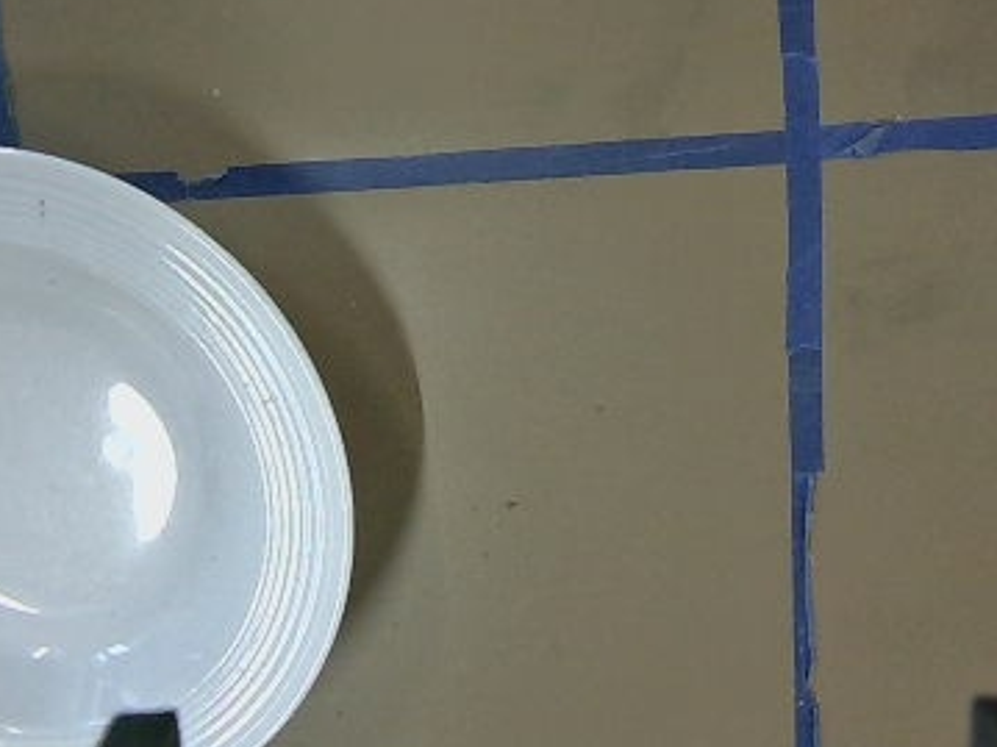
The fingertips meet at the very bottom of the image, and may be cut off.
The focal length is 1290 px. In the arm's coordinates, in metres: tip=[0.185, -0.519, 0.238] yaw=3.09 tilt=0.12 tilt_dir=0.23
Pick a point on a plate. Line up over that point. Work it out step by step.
Plate: at (6, 476)
Where the gripper would land: (604, 339)
Gap right in the picture ≈ -0.197 m
Gap up in the picture ≈ -0.045 m
Picture right, in the arm's axes = (cos(yaw), sin(yaw)) = (cos(3.09), sin(3.09)) = (-0.999, 0.052)
Picture up, in the arm's axes = (-sin(yaw), cos(yaw)) = (-0.052, -0.999)
Move = gap right · picture right + gap up · picture up = -0.197 · (-0.999, 0.052) + (-0.045) · (-0.052, -0.999) = (0.199, 0.035) m
Target = tip + move = (0.185, -0.519) + (0.199, 0.035) = (0.384, -0.484) m
Length of the move = √(0.199² + 0.035²) = 0.202 m
Lined up before the move (within 0.02 m)? 0.202 ≥ 0.02, so no
